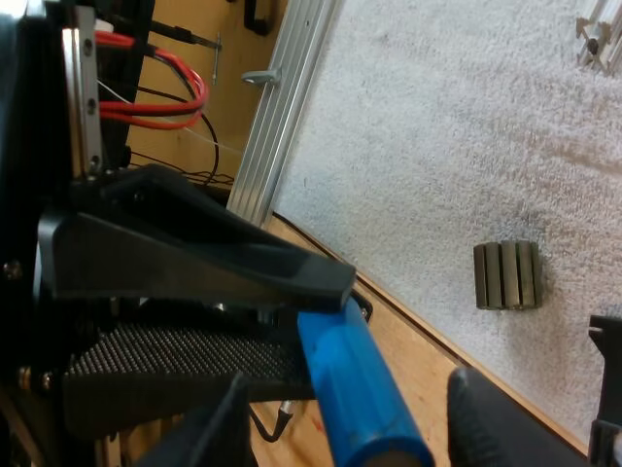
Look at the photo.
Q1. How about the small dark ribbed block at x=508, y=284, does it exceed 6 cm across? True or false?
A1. False

